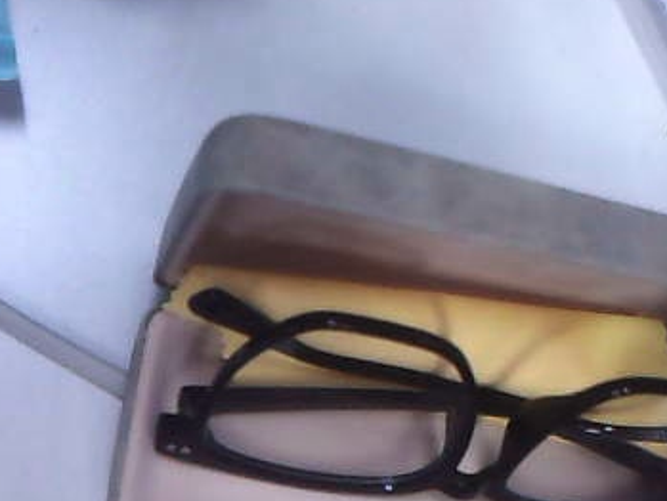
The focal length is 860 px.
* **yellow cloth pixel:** (564,341)
